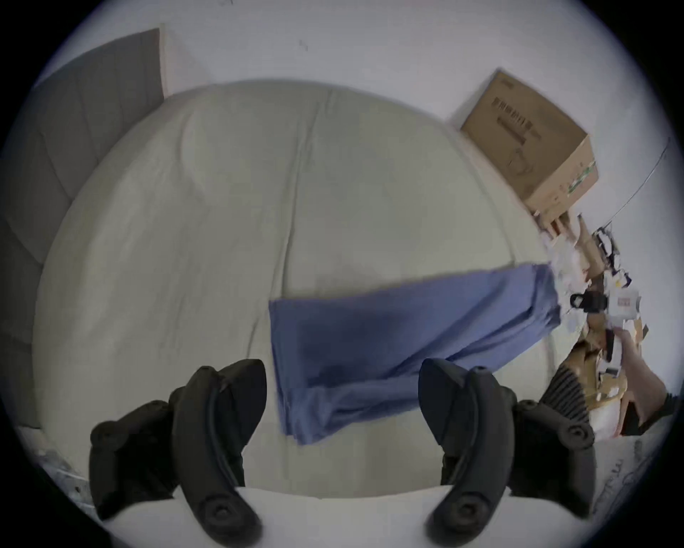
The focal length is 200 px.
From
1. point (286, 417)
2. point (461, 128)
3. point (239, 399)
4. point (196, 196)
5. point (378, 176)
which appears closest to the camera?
point (239, 399)

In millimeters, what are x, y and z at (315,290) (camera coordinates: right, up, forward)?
(-28, -16, 212)

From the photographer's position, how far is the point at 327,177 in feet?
0.96

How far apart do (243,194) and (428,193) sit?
32.8cm

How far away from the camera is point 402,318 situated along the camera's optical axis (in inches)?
8.65

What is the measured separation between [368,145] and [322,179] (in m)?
0.18

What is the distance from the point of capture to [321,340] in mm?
189

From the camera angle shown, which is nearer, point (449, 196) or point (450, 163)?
point (449, 196)

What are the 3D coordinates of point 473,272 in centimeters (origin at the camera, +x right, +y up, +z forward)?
(22.0, 0.5, 29.4)

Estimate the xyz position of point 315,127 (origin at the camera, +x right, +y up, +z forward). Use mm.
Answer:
(-58, 320, 363)

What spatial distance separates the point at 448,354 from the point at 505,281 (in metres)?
0.21

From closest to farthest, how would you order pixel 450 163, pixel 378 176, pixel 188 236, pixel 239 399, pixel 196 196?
pixel 239 399, pixel 188 236, pixel 196 196, pixel 378 176, pixel 450 163

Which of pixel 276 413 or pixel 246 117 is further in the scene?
pixel 246 117

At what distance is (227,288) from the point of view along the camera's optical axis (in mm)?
188

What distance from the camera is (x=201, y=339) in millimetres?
160

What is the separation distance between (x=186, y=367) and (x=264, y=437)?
0.324 ft

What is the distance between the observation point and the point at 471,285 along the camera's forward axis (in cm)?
27.5

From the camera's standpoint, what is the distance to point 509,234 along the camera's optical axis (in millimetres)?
409

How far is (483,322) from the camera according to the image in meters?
0.25

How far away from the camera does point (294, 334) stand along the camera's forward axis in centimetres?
18.6

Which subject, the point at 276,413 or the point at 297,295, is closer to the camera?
the point at 276,413

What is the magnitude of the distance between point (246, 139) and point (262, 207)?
192 millimetres

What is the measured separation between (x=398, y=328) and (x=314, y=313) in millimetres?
94
